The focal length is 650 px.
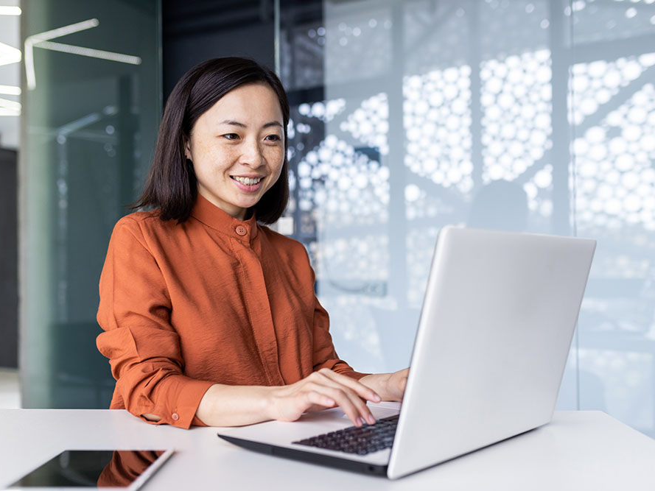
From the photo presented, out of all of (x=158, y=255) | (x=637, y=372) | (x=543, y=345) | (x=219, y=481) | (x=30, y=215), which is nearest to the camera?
(x=219, y=481)

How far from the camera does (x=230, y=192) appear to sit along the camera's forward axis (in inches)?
52.7

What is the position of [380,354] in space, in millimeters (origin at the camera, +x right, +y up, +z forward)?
(244, -502, 2991)

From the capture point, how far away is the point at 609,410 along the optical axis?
263 cm

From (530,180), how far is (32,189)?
89.5 inches

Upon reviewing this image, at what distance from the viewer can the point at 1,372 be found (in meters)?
6.83

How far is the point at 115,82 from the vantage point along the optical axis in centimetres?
335

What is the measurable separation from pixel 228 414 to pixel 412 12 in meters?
2.49

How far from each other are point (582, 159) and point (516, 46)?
1.85 ft

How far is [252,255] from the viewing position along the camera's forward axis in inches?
53.6

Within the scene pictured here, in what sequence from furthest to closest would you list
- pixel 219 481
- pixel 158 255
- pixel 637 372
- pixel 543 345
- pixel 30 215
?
pixel 30 215 → pixel 637 372 → pixel 158 255 → pixel 543 345 → pixel 219 481

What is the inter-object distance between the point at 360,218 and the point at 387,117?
1.60ft

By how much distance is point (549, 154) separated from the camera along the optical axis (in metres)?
2.71

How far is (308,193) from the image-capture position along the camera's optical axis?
3202mm

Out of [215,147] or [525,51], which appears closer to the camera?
[215,147]

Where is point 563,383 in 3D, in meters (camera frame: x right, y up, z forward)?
(0.95, -0.56, 2.64)

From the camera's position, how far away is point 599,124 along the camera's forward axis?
265cm

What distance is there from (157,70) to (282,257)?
7.96ft

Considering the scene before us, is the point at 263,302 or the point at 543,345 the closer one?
the point at 543,345

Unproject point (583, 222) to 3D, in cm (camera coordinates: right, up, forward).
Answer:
(104, 9, 265)

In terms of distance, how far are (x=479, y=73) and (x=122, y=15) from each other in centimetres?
189

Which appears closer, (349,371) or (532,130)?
(349,371)

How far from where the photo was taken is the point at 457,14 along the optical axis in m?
2.89
